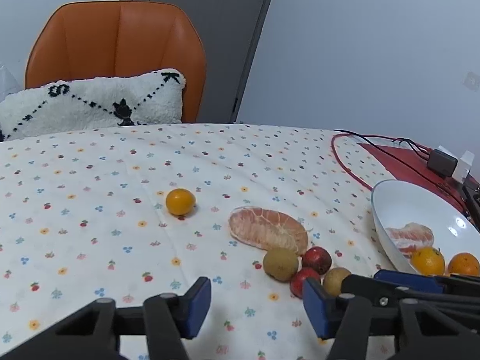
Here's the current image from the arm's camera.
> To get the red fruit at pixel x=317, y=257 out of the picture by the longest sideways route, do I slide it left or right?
left
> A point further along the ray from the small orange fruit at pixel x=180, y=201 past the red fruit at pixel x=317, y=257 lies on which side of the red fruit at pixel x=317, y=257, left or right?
right
